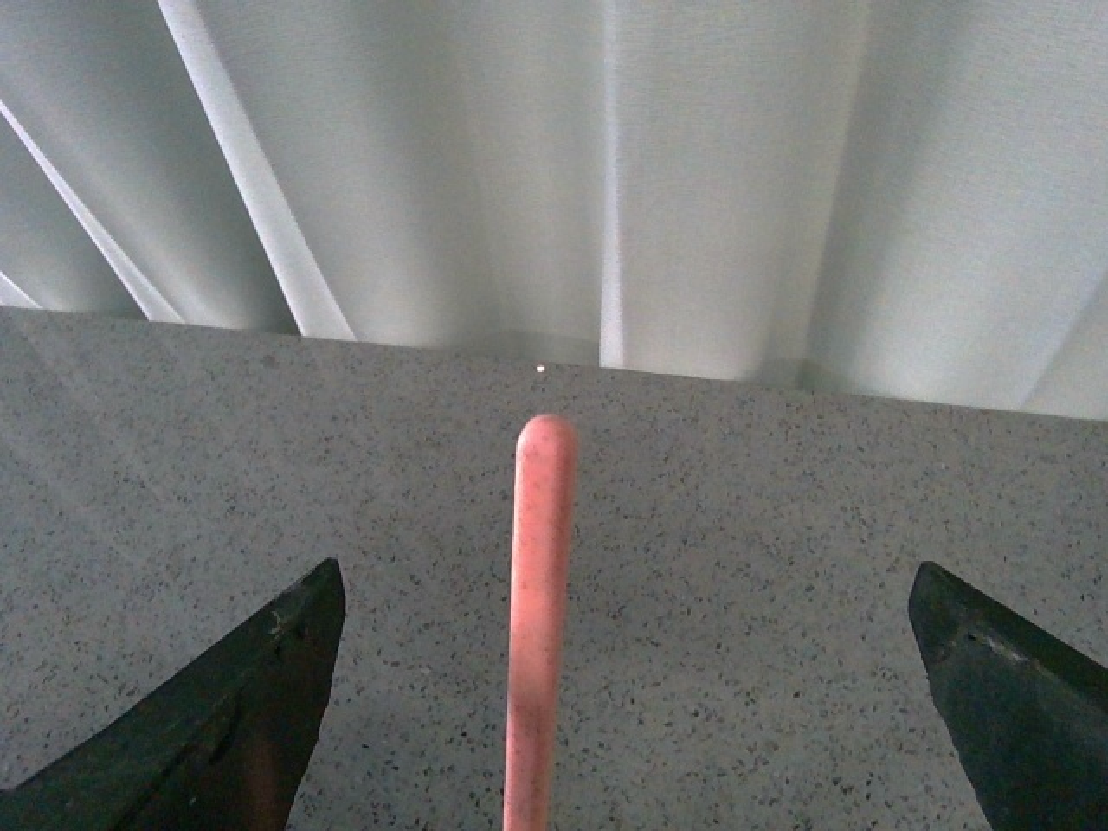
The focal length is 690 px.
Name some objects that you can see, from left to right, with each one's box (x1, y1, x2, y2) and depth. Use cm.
white curtain: [0, 0, 1108, 419], 30.6 cm
pink stick: [504, 416, 577, 831], 8.9 cm

